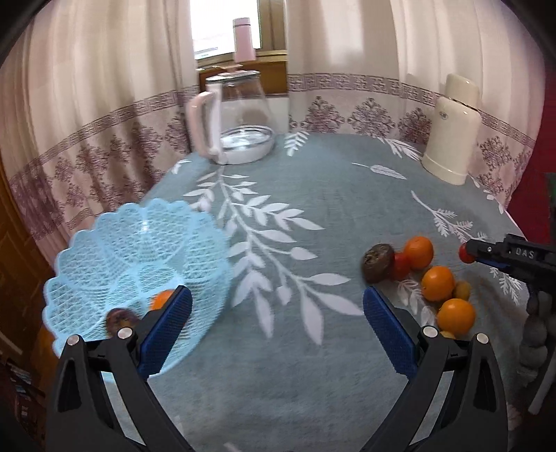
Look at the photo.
Point to a light blue lattice basket.
[132, 250]

Is a dark fruit in the frame? Yes or no?
yes

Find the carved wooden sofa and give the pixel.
carved wooden sofa not visible

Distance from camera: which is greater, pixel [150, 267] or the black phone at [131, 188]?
not found

